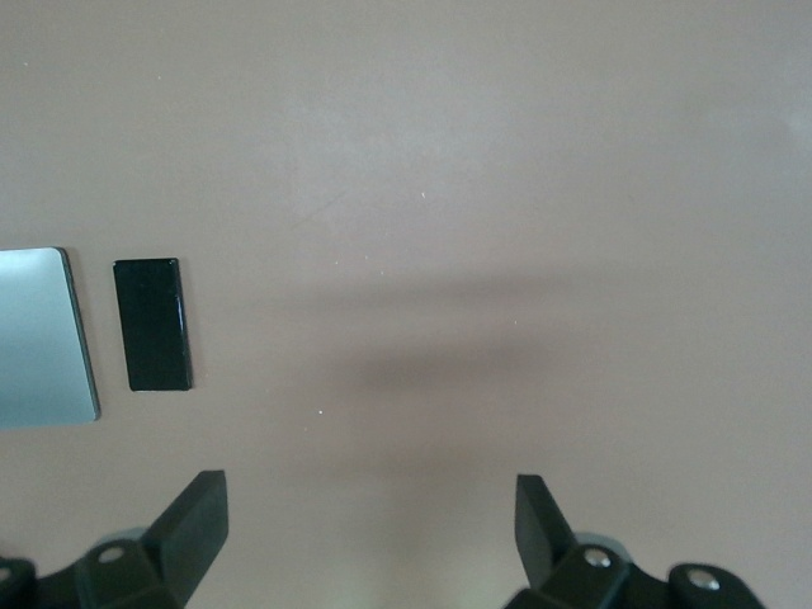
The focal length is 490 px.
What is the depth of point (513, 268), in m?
0.561
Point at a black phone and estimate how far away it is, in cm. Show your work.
Location: (147, 284)
Opposite edges: (145, 259), (161, 389)
Size in the image = sqrt((161 - 145)^2 + (389 - 259)^2) = 131 px
Physical size: about 15.6 cm
Depth = focal length * physical size / size in the image = 490 * 15.6 / 131 = 58.4 cm
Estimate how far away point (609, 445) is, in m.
0.605
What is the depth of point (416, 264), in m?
0.560
